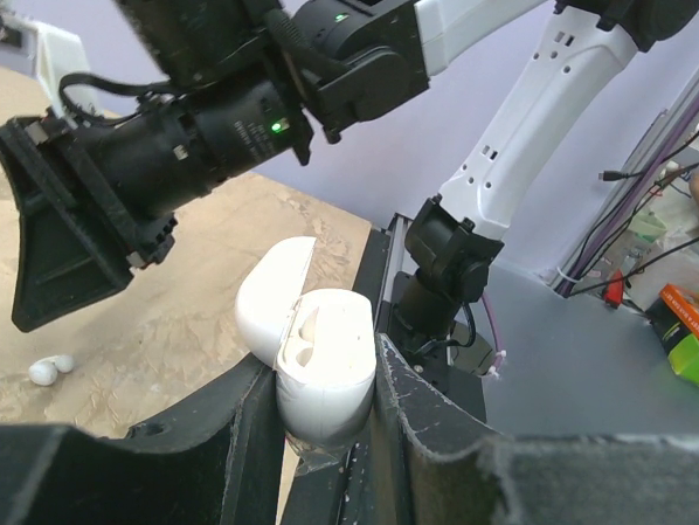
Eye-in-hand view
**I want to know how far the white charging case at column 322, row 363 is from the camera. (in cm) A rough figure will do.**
10 centimeters

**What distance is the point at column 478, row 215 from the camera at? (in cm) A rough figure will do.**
41 centimeters

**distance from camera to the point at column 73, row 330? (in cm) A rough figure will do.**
36 centimeters

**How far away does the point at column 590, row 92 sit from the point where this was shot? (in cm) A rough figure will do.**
37 centimeters

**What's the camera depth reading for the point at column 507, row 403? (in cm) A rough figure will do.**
47 centimeters

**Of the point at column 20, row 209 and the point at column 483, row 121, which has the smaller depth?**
the point at column 20, row 209

